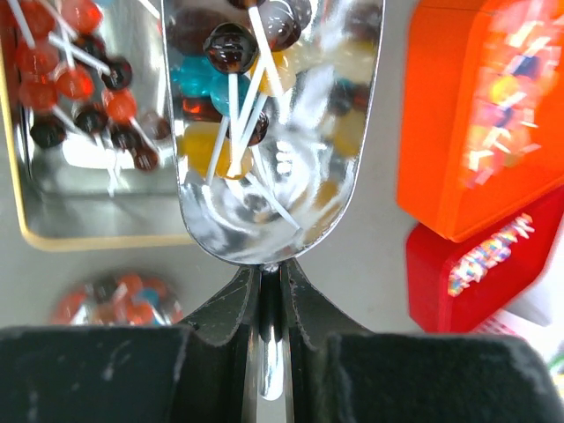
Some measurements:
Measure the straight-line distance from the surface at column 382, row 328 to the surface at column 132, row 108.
39.8 cm.
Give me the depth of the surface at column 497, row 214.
30.9 cm.
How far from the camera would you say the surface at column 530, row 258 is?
46.3 cm.
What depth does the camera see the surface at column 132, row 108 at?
16.9 cm.
